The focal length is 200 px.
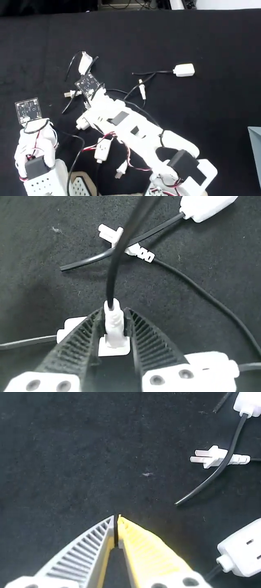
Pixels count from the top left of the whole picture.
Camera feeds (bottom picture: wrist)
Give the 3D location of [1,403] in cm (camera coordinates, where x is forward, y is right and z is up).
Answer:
(24.1, -16.0, 10.8)

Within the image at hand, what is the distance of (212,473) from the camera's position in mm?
193

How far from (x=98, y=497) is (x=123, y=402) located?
0.383ft

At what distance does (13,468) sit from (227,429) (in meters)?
0.231

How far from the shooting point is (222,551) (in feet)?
0.521

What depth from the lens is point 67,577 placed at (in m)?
0.078

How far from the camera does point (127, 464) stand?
0.202m

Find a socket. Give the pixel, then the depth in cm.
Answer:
[248,548], 14.9 cm

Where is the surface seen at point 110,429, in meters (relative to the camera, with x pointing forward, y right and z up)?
(0.218, -0.023, 0.067)

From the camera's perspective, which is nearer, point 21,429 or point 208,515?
point 208,515

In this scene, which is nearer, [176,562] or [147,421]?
[176,562]

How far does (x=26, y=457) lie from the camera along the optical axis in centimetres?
21.3

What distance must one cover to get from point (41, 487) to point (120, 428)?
0.105 meters

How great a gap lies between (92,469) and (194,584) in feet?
0.507

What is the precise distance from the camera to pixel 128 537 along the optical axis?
104mm

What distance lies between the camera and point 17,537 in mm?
185

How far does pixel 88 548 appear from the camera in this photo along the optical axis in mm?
95

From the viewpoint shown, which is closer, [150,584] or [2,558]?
[150,584]
